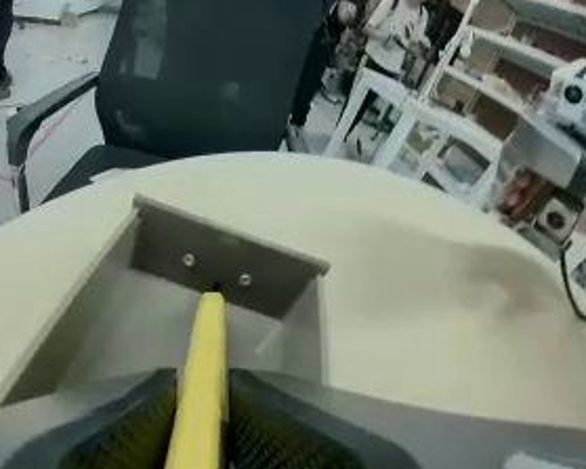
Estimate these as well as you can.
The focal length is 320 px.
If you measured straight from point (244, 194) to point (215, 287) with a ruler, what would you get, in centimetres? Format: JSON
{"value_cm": 14.6}
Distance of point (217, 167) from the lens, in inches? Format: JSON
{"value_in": 12.9}
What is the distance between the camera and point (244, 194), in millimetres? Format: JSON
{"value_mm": 312}
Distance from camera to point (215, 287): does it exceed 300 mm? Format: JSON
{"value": false}
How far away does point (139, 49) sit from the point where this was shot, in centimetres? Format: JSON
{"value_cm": 62.1}
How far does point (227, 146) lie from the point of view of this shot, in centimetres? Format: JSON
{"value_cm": 74.0}
